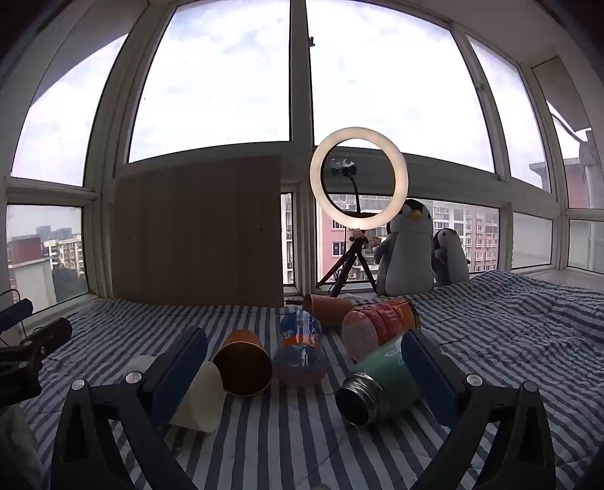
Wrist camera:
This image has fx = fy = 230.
the surface at (x=421, y=209) distance from viewpoint ... 612 millimetres
shallower of the surface at (x=392, y=205) and the surface at (x=383, y=315) ... the surface at (x=383, y=315)
3D distance between the surface at (x=179, y=261) and the surface at (x=229, y=215) ... 187 millimetres
depth of the surface at (x=229, y=215) ... 578 millimetres
